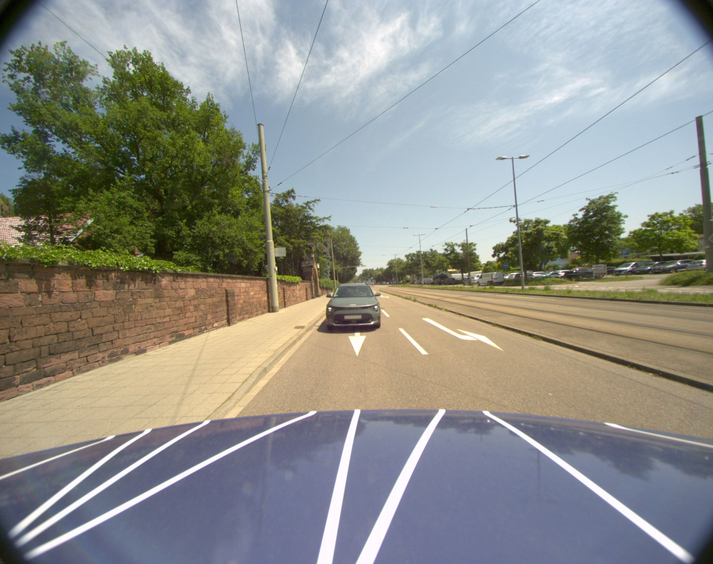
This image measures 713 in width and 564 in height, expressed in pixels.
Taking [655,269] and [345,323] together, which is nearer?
[345,323]

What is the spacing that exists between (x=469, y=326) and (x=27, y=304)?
33.9 feet

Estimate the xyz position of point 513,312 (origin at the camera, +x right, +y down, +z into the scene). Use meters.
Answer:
(6.74, 1.19, 10.84)

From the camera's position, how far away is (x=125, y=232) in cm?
1293

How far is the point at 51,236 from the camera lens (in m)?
17.0

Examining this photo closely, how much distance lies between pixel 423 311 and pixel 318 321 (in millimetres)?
5952

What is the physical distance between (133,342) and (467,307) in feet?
44.3

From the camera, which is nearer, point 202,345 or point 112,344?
point 112,344

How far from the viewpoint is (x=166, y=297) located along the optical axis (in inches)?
263

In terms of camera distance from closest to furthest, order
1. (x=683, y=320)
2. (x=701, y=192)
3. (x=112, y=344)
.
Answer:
(x=112, y=344), (x=683, y=320), (x=701, y=192)

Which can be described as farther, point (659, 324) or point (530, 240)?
point (530, 240)

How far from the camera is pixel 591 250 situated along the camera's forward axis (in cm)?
2972

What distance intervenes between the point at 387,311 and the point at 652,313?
405 inches

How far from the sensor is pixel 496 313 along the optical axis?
10956mm

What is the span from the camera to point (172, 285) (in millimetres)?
6889

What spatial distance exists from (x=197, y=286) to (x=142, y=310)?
2167 mm

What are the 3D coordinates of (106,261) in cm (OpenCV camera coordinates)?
(-535, -50, 532)

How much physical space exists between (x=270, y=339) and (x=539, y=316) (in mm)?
9864

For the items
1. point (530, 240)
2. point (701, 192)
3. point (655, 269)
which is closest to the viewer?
point (701, 192)

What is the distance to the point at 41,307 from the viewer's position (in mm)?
4024

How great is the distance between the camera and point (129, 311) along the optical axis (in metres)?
5.54

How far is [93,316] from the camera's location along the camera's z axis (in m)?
4.81

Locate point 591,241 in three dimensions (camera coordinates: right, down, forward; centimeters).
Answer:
(2781, -508, 2978)
